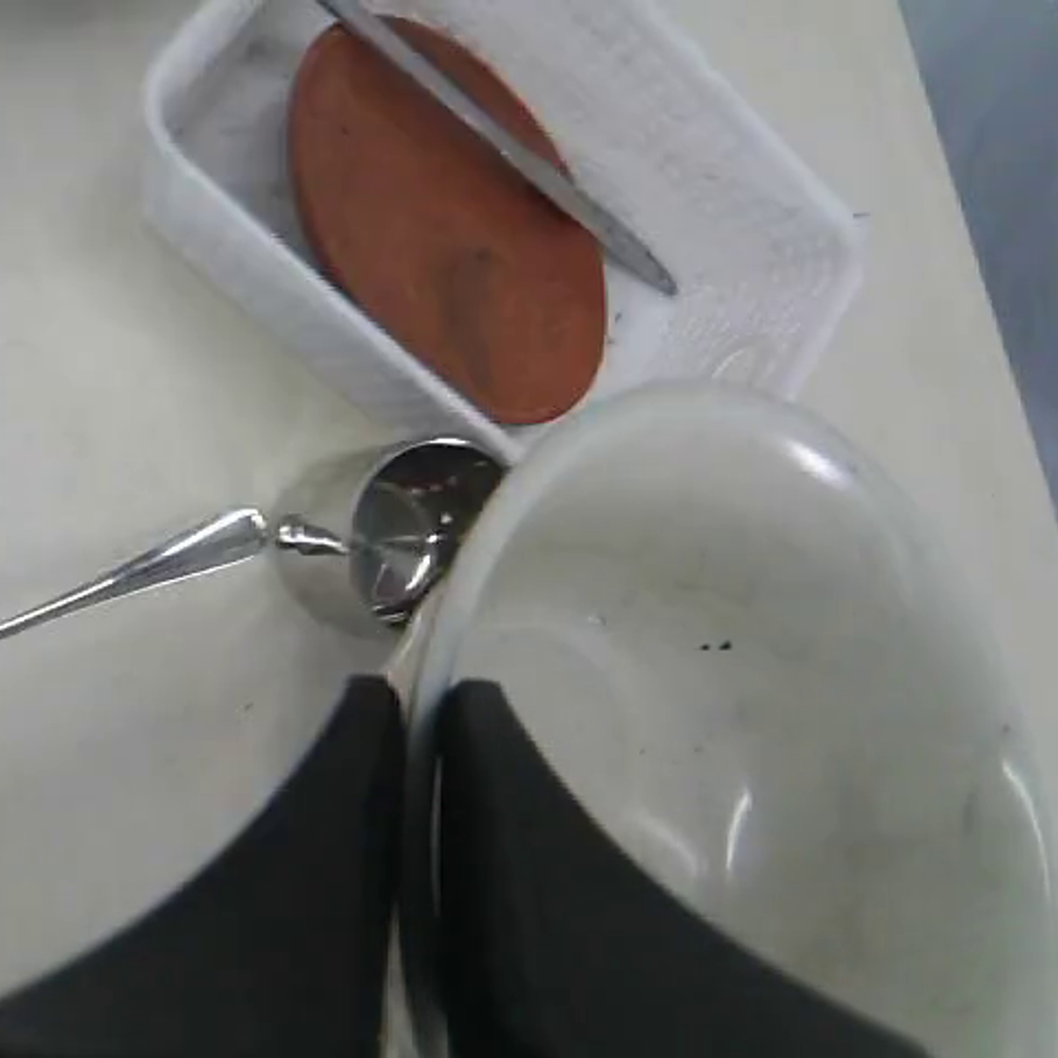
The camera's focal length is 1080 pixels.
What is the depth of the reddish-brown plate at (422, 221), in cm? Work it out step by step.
Real size ≈ 14.1 cm
Edge pixels: (290, 110), (594, 375)
Apparent size = √((594 − 290)² + (375 − 110)²) = 403 px
Distance from the camera = focal length × real size / apparent size = 1080 × 14.1 / 403 = 37.8 cm
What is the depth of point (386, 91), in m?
0.363
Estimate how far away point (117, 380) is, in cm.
36.8
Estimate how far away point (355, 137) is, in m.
0.350
